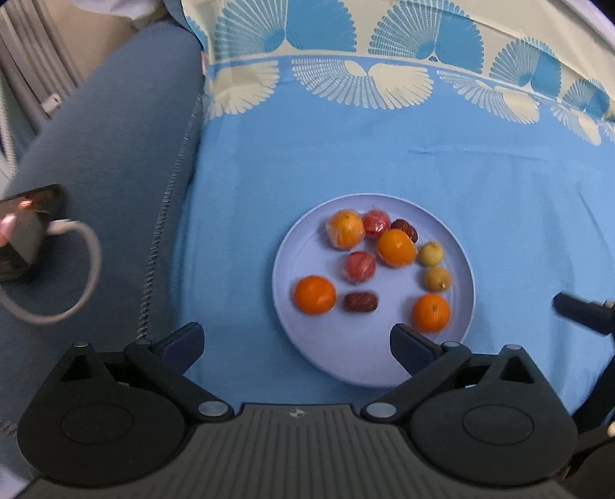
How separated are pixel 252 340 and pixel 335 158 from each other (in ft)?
0.837

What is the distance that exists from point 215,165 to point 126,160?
148mm

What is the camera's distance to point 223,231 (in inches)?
12.46

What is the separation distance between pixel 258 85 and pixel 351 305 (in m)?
0.434

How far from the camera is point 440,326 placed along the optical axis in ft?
0.768

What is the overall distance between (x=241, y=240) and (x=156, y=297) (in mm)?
113

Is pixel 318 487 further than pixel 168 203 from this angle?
No

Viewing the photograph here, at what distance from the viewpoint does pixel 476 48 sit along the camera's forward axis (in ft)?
1.342

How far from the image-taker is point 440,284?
0.842 ft

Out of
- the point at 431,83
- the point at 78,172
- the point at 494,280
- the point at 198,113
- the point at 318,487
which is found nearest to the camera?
the point at 318,487

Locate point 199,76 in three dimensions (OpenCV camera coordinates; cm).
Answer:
(-17.3, -31.1, 40.3)

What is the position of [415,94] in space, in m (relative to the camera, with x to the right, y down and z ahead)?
(0.211, -0.295, 0.430)

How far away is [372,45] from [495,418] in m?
0.599

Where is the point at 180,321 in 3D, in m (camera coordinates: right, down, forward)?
(-0.117, 0.064, 0.258)

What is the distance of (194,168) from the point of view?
0.363 meters

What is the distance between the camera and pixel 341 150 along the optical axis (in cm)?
37.5

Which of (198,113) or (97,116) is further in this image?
(198,113)

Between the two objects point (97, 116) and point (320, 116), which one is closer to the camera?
point (97, 116)

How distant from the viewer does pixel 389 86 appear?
1.448 feet

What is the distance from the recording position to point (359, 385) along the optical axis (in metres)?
0.215

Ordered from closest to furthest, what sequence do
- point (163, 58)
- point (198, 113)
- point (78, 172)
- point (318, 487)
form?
point (318, 487) < point (78, 172) < point (163, 58) < point (198, 113)

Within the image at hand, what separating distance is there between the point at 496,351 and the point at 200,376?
296 millimetres

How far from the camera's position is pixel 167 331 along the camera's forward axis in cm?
24.8
